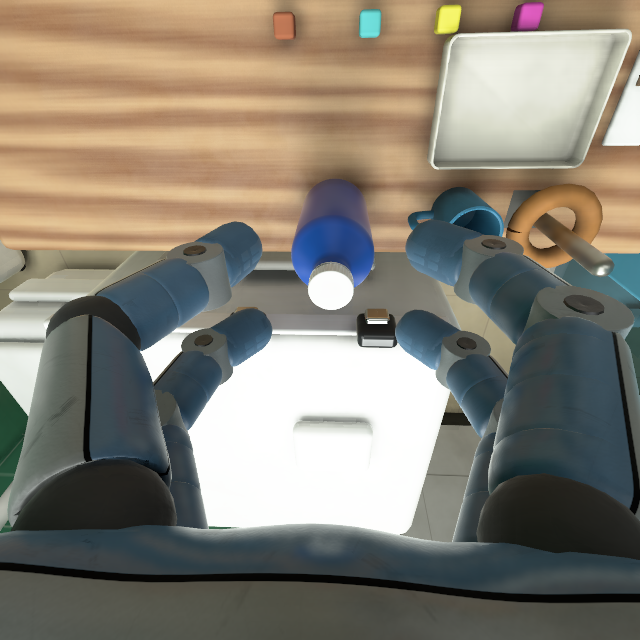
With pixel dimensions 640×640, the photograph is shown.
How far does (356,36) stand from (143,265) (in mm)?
580

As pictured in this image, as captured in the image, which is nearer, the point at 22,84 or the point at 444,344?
the point at 444,344

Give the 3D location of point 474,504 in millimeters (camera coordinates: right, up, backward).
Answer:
(35, -42, -79)

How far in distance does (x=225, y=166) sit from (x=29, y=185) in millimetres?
288

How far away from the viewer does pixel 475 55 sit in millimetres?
385

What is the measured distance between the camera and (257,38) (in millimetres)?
388

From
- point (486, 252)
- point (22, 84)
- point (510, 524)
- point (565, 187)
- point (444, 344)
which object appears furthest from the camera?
point (22, 84)

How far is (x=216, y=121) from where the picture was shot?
43.8cm

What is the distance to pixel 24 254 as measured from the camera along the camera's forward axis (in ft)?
4.770

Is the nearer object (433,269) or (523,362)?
(523,362)

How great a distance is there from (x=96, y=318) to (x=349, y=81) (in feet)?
1.449

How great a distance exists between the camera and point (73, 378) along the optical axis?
0.058 m

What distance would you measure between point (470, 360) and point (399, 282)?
56.5 centimetres

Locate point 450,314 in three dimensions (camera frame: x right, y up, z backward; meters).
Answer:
(0.218, 0.009, -0.586)

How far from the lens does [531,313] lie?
78mm

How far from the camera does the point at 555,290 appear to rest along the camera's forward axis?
79 millimetres

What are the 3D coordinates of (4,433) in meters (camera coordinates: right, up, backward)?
(-1.564, -0.563, -1.736)

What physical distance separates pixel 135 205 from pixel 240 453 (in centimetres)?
51.4

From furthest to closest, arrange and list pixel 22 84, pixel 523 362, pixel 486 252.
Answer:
pixel 22 84, pixel 486 252, pixel 523 362

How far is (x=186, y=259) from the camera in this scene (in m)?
0.098

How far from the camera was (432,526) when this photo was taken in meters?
1.435

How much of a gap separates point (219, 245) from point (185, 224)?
463mm
